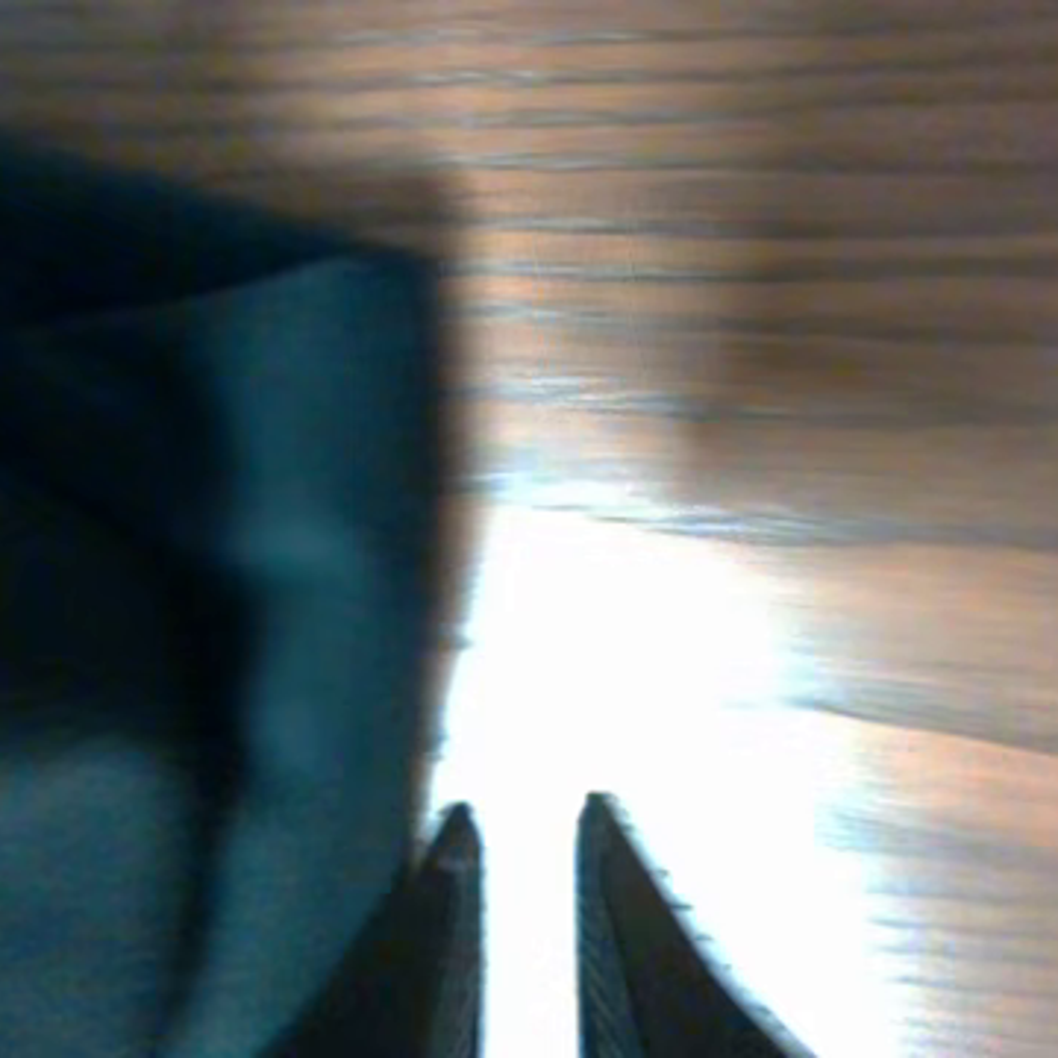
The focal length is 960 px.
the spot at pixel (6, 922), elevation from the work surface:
2.9 centimeters
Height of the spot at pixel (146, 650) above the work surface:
1.7 centimeters
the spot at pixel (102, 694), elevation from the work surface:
2.4 centimeters
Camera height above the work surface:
13.5 centimeters
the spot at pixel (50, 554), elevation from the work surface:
2.1 centimeters
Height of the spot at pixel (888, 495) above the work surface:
0.0 centimeters
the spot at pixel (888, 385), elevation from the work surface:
0.0 centimeters
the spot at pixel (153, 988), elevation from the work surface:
1.9 centimeters
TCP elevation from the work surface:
5.4 centimeters
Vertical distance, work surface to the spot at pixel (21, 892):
2.9 centimeters
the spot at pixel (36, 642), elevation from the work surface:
2.8 centimeters
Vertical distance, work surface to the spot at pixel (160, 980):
1.9 centimeters
